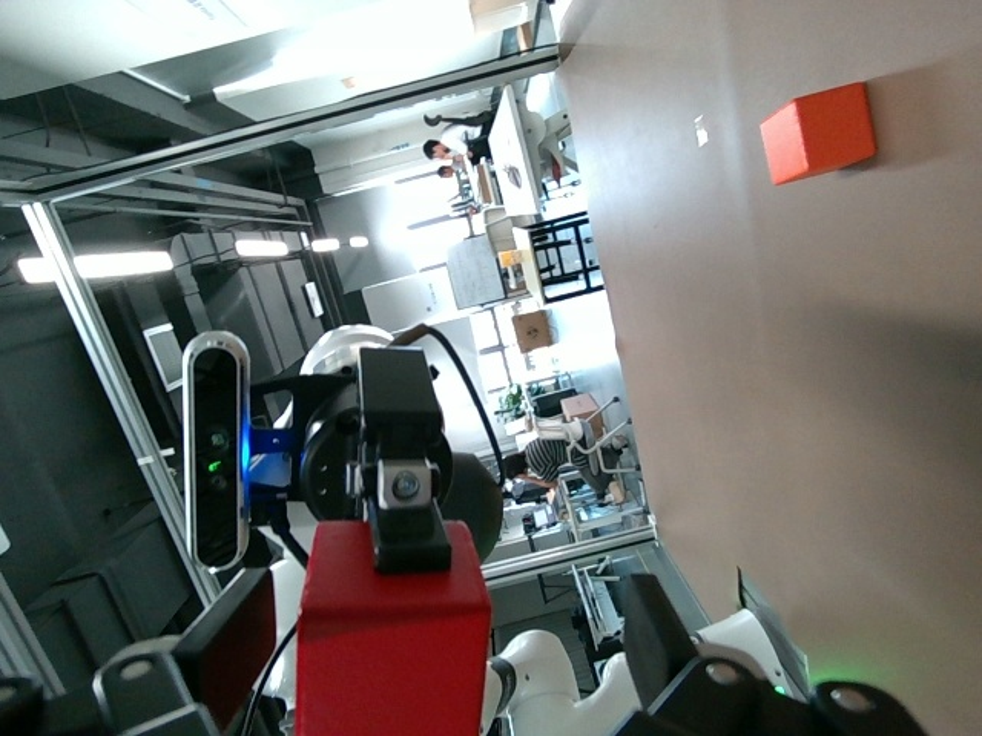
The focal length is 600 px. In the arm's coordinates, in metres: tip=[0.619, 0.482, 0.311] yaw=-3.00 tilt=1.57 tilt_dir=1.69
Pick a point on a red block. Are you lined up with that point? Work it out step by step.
Red block: pixel (820, 134)
Going straight down, the gripper lands at: (474, 581)
Offset right in the image ≈ -0.129 m (measured parallel to the ground, though from here the point appears right of the landing spot)
Offset up in the image ≈ -0.242 m (measured parallel to the ground, though from here the point appears above the landing spot)
Image right, in the arm's axes = (cos(yaw), sin(yaw)) = (cos(-3.00), sin(-3.00)) = (-0.990, -0.141)
Image up, in the arm's axes = (-sin(yaw), cos(yaw)) = (0.141, -0.990)
Move = offset right × image right + offset up × image up = -0.129 × (-0.990, -0.141) + (-0.242) × (0.141, -0.990) = (0.094, 0.258) m
Goal = tip + move = (0.619, 0.482) + (0.094, 0.258) = (0.713, 0.740) m
Distance to move = √(0.094² + 0.258²) = 0.275 m
Lined up (within 0.02 m)? 0.275 ≥ 0.02, so no
